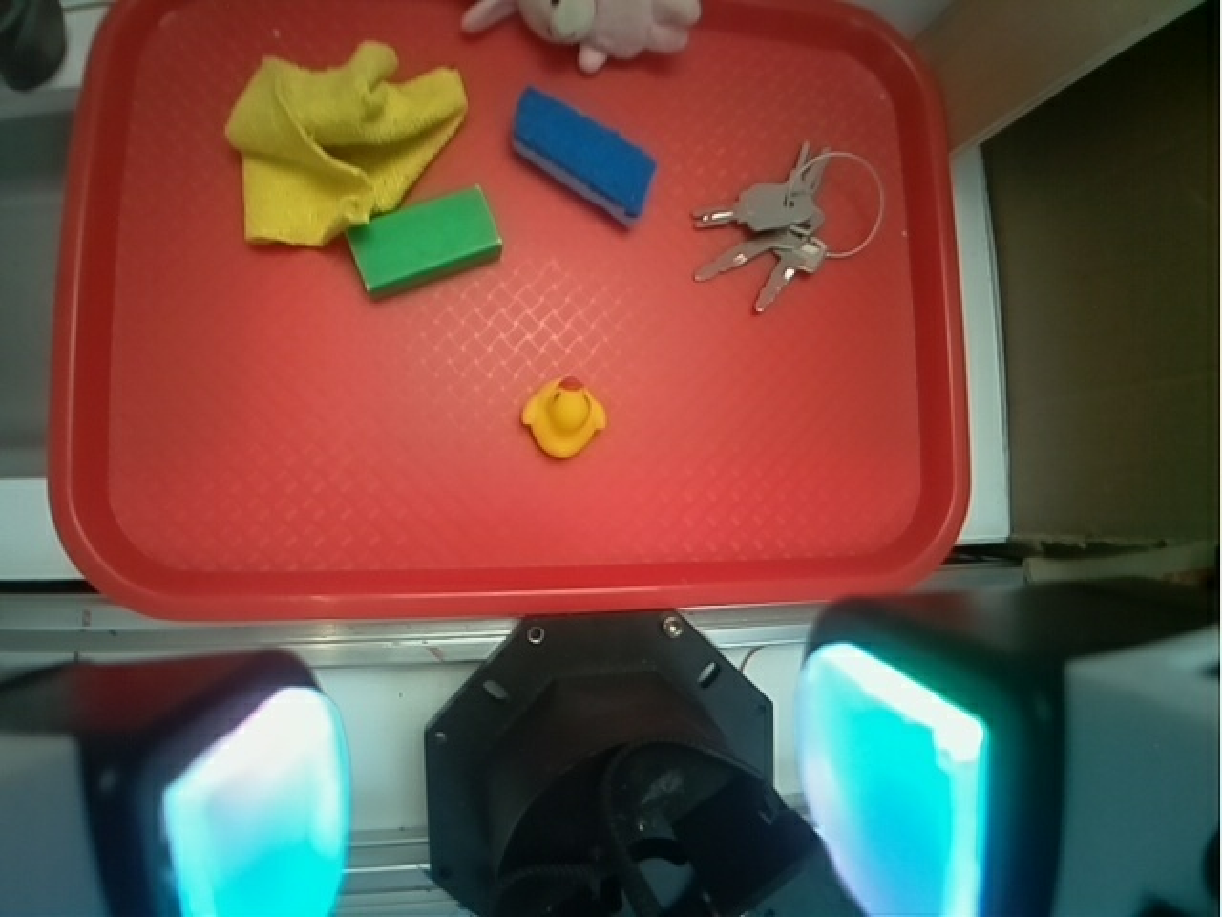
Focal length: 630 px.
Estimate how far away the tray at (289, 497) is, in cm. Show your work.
True size ~ 40.0 cm
Opposite edges: (56, 310), (959, 310)
Apparent size = 959 - 56 = 903 px
Distance from the camera = focal length * true size / apparent size = 630 * 40.0 / 903 = 27.9 cm
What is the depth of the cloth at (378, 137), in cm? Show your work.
True size ~ 9.1 cm
Opposite edges: (243, 159), (460, 125)
Apparent size = sqrt((460 - 243)**2 + (159 - 125)**2) = 220 px
Distance from the camera = focal length * true size / apparent size = 630 * 9.1 / 220 = 26.1 cm
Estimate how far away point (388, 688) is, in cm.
26.3
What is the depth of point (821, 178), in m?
0.304
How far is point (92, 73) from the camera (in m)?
0.237
